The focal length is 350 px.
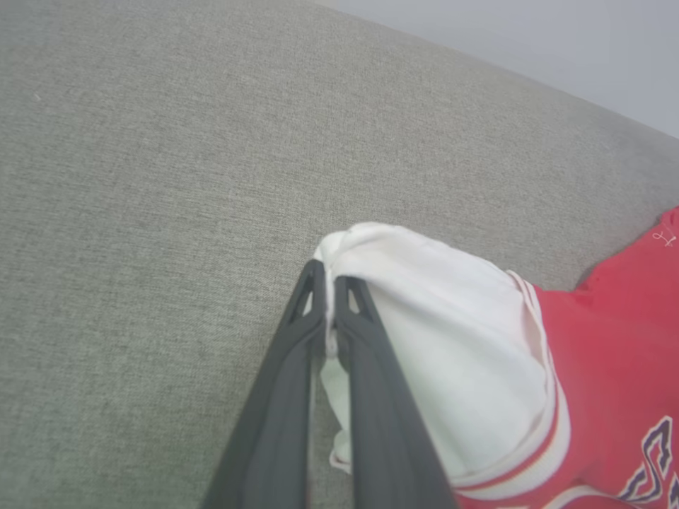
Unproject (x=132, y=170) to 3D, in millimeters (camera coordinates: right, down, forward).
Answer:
(-111, -46, 186)

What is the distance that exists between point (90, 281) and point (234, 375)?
0.077 meters

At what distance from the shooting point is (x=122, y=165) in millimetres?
186

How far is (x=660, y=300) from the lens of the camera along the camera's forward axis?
236 millimetres

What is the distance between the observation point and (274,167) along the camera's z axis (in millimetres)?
212

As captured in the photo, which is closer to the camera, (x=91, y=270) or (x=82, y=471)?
(x=82, y=471)

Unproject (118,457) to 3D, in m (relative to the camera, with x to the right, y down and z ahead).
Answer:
(-0.084, 0.078, 0.133)

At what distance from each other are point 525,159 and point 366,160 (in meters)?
0.150

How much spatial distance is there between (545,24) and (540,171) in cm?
39.5

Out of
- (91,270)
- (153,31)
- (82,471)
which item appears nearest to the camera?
(82,471)

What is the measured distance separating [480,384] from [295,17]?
14.05 inches

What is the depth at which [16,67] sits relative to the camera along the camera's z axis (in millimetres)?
202

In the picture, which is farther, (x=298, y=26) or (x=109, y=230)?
(x=298, y=26)

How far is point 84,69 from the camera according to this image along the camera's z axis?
214 millimetres

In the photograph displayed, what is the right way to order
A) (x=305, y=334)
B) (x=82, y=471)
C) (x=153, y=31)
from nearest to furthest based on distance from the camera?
(x=305, y=334), (x=82, y=471), (x=153, y=31)

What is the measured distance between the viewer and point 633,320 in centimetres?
21.8

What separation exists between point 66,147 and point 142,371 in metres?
0.129

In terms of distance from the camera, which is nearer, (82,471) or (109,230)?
(82,471)

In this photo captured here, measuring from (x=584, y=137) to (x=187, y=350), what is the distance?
41.1 cm

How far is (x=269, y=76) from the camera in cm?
25.6

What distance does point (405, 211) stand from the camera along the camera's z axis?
222 millimetres

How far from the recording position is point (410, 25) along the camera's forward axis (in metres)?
0.521

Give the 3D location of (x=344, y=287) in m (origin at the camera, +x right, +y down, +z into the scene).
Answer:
(0.001, 0.008, 0.088)
